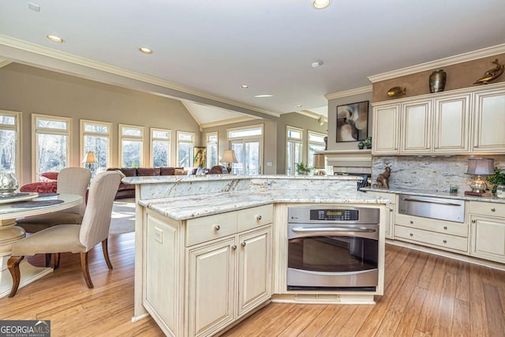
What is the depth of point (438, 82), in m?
3.20
